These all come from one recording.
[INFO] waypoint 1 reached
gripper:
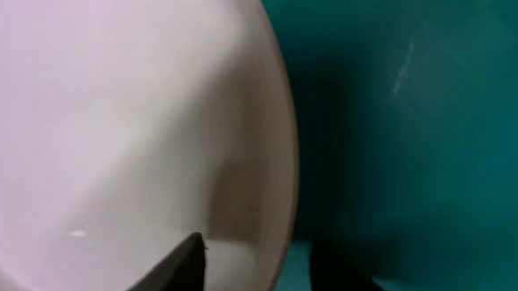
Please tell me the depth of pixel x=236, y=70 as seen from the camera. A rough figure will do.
4 in.

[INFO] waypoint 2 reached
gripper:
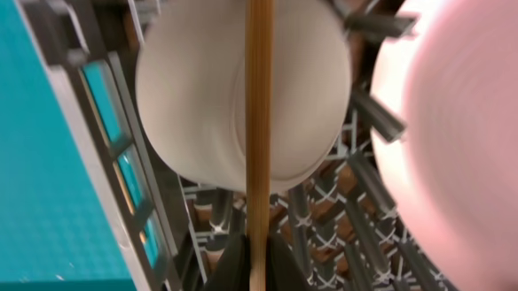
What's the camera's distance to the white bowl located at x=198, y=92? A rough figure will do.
5 in.

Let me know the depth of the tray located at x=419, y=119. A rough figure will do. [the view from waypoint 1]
3 in.

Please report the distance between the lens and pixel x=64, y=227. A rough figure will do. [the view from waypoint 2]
11 in.

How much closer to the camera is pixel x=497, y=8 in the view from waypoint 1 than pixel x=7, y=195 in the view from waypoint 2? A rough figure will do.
8 in.

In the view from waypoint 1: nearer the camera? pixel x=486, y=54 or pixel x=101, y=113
Pixel x=486, y=54.

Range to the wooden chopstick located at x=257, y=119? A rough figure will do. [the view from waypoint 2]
3 in.

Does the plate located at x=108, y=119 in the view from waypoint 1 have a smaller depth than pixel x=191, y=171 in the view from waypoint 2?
Yep.

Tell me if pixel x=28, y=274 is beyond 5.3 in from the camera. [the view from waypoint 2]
Yep.

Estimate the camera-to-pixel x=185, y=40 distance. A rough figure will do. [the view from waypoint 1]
4 in.

